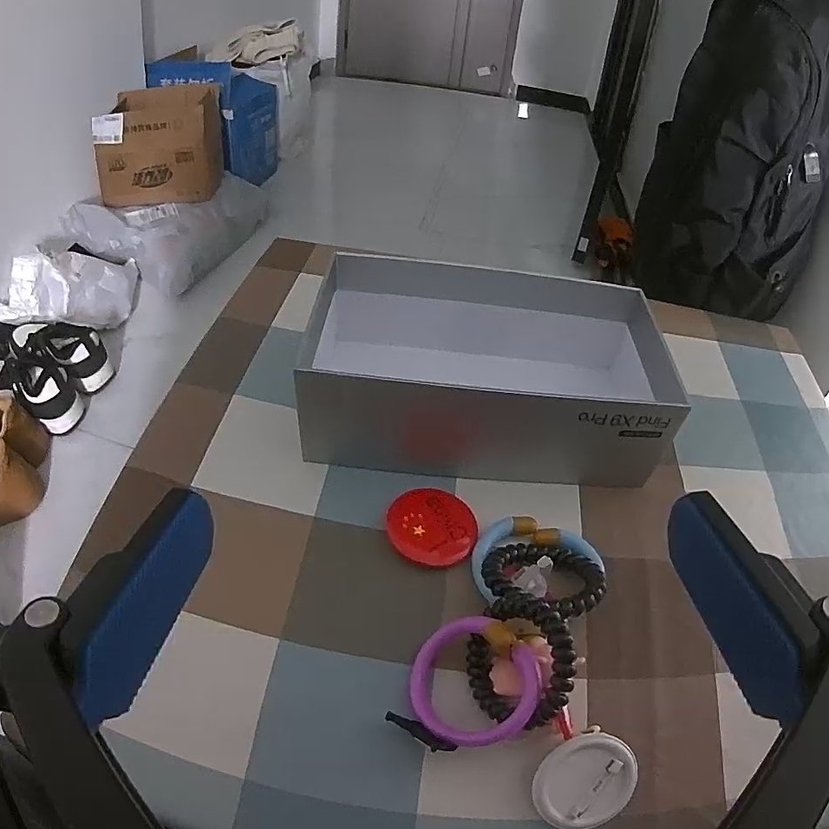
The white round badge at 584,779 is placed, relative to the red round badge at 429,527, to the right in this shot.
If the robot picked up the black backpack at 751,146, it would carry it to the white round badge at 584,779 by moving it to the left in the frame.
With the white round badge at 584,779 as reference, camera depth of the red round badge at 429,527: farther.
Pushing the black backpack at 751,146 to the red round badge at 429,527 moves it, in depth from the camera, closer
